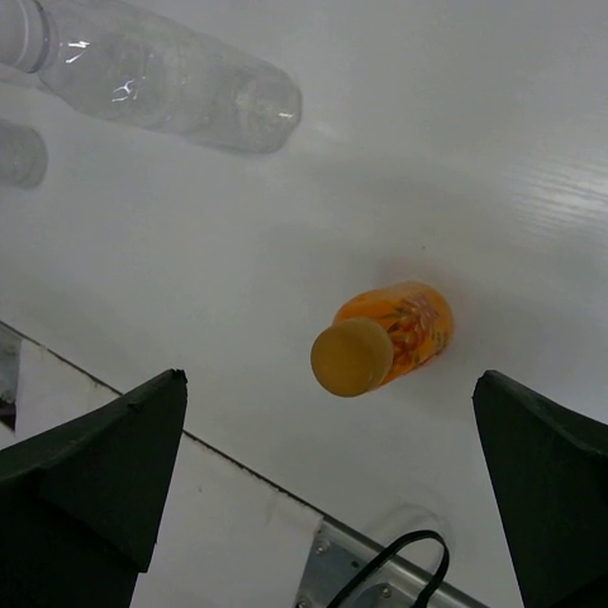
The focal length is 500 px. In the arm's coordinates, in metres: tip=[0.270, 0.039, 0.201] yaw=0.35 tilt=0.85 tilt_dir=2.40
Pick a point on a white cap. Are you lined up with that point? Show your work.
White cap: at (4, 31)
Spot straight below the gripper: (477, 305)
Gap right in the image ≈ -0.163 m
Gap up in the image ≈ 0.134 m
Image right, in the arm's axes = (cos(yaw), sin(yaw)) = (cos(0.35), sin(0.35)) = (0.939, 0.343)
Image up, in the arm's axes = (-sin(yaw), cos(yaw)) = (-0.343, 0.939)
Move = gap right × image right + gap up × image up = -0.163 × (0.939, 0.343) + 0.134 × (-0.343, 0.939) = (-0.199, 0.070) m
Goal = tip + move = (0.270, 0.039) + (-0.199, 0.070) = (0.071, 0.109) m
Distance to move = √((-0.199)² + 0.070²) = 0.211 m
Lined up (within 0.02 m)? 0.211 ≥ 0.02, so no
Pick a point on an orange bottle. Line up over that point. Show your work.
Orange bottle: at (393, 329)
Spot straight below the gripper: (477, 305)
Gap right in the image ≈ -0.029 m
Gap up in the image ≈ -0.006 m
Image right, in the arm's axes = (cos(yaw), sin(yaw)) = (cos(0.35), sin(0.35)) = (0.939, 0.343)
Image up, in the arm's axes = (-sin(yaw), cos(yaw)) = (-0.343, 0.939)
Move = gap right × image right + gap up × image up = -0.029 × (0.939, 0.343) + (-0.006) × (-0.343, 0.939) = (-0.025, -0.016) m
Goal = tip + move = (0.270, 0.039) + (-0.025, -0.016) = (0.245, 0.023) m
Distance to move = √((-0.025)² + (-0.016)²) = 0.030 m
Lined up already (within 0.02 m)? 0.030 ≥ 0.02, so no
